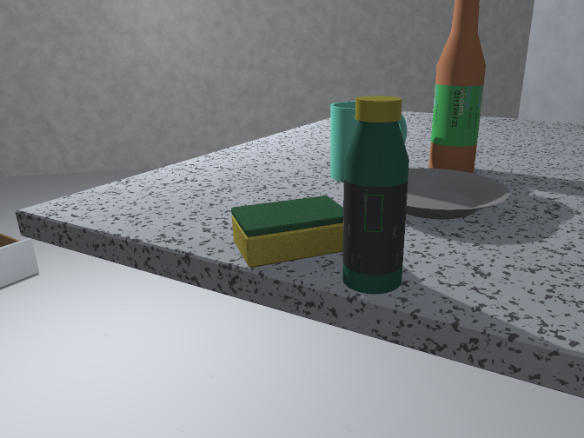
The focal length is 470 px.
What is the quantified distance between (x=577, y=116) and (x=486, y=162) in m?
1.28

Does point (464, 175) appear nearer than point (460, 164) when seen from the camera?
Yes

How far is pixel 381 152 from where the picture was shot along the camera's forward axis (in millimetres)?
295

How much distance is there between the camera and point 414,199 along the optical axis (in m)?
0.51

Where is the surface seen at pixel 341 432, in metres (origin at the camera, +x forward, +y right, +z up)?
(1.038, 0.111, -0.472)

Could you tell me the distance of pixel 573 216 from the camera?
458mm

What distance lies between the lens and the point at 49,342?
4.621 feet

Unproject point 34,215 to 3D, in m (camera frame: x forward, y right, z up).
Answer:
(0.505, -0.264, 0.004)

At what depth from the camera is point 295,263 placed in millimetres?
378

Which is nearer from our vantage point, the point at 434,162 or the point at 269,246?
the point at 269,246

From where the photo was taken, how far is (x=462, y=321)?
0.956 feet

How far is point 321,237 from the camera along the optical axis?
15.05 inches

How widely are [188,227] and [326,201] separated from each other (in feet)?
0.45

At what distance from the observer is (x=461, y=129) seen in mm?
582

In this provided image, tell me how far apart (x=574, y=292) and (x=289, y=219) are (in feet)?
0.71

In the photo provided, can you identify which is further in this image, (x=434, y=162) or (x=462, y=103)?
(x=434, y=162)

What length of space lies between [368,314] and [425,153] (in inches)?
18.59
